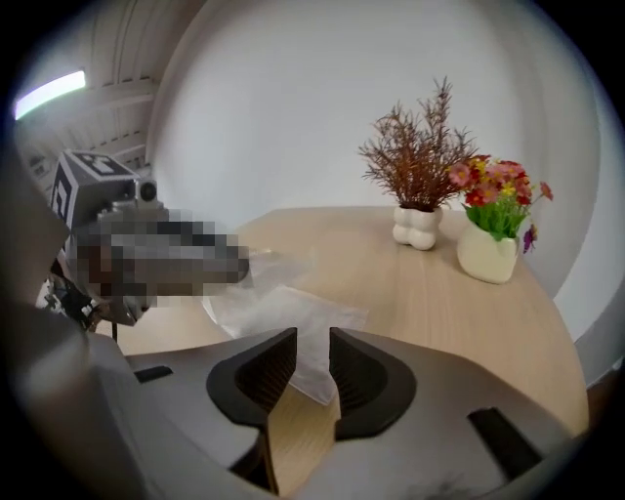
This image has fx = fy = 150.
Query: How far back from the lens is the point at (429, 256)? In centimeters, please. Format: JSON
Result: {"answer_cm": 24.6}
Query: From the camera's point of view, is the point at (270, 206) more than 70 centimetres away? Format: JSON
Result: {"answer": true}
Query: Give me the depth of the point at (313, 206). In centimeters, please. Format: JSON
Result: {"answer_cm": 77.5}
